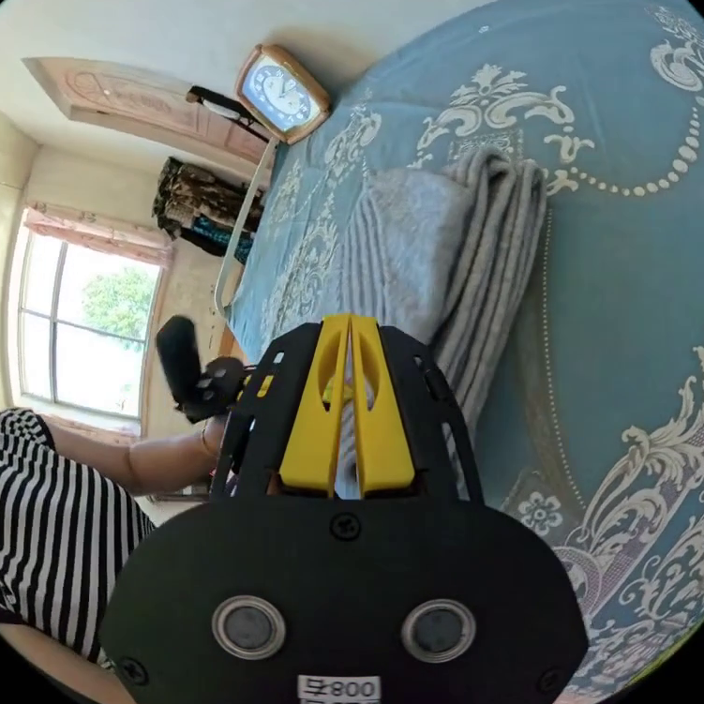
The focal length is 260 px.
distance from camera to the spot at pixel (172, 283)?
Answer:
255.4 cm
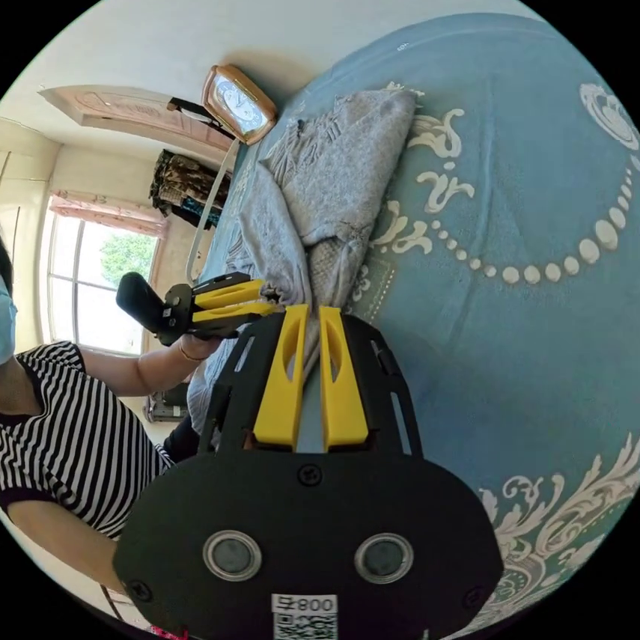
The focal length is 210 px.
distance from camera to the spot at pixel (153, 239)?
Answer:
229.8 cm
